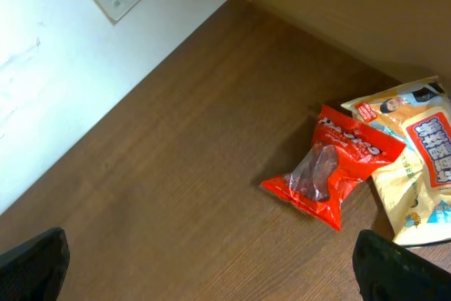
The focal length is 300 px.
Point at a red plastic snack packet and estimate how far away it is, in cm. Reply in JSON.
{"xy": [354, 149], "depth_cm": 35.9}
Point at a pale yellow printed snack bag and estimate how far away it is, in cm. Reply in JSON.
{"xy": [441, 206], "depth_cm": 31.7}
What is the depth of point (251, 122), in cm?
47.2
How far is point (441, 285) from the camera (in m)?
0.06
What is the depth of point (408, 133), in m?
0.36
